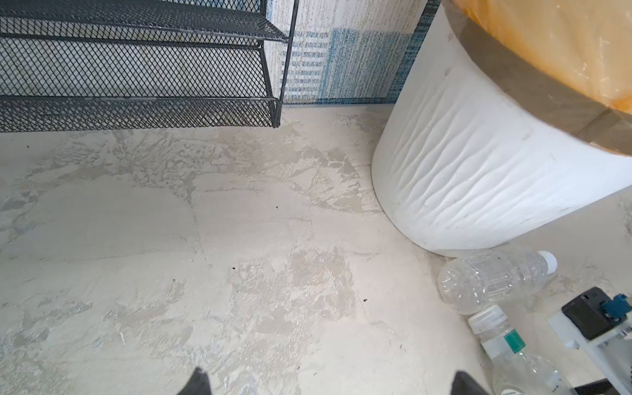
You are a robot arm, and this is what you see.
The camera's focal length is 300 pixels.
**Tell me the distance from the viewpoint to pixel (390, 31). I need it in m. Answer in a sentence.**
From the viewpoint of this photo, pixel (390, 31) is 0.445 metres away.

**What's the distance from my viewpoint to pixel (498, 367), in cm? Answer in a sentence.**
The estimated depth of pixel (498, 367) from the camera is 32.1 centimetres.

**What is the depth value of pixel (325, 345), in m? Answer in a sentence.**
The depth of pixel (325, 345) is 0.317 metres.

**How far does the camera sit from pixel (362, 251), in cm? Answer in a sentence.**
Pixel (362, 251) sits 37.9 centimetres from the camera.

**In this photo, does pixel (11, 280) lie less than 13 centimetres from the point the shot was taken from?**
no

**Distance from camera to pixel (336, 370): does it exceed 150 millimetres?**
yes

